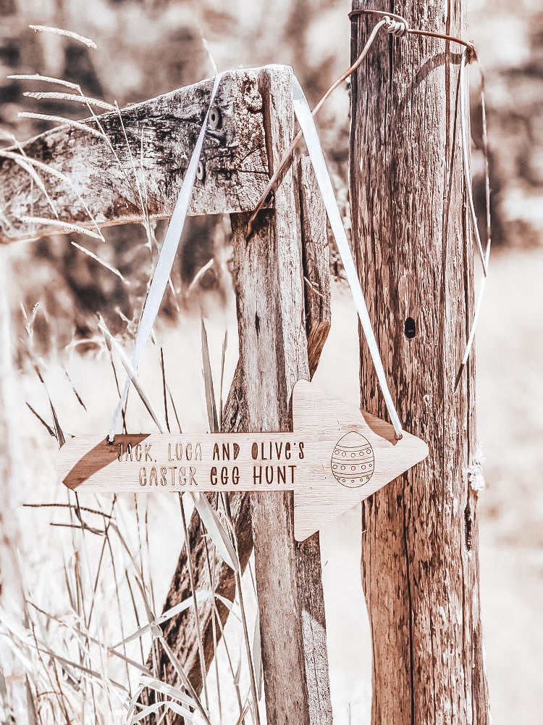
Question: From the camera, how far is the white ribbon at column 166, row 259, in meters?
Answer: Estimated at 0.582 meters.

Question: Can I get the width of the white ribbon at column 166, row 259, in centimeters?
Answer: 0.9 centimeters, roughly.

